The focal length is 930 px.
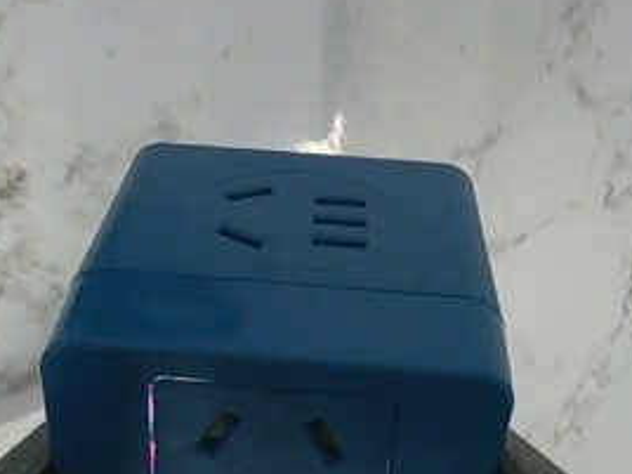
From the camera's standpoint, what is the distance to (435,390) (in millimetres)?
111

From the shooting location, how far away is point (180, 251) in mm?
128

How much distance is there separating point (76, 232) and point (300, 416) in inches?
7.15

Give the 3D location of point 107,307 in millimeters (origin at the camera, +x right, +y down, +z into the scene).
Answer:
(-27, 9, 116)

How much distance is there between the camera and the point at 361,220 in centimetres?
14.0

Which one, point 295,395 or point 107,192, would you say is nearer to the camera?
point 295,395

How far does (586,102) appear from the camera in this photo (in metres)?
0.277

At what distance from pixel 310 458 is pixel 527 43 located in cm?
18.5

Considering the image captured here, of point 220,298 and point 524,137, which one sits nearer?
point 220,298

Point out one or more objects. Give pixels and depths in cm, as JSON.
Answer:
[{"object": "blue cube socket", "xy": [279, 416], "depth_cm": 11.3}]

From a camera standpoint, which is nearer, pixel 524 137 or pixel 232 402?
pixel 232 402

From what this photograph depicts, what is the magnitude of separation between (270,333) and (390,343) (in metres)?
0.015

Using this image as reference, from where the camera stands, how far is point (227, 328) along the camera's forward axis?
11.4 centimetres

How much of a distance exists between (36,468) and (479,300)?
0.204 feet

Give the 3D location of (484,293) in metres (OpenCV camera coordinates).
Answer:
(0.023, 0.008, 0.126)

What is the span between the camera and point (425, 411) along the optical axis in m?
0.112

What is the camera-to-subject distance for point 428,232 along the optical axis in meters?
0.138

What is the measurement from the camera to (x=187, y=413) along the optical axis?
4.46 inches
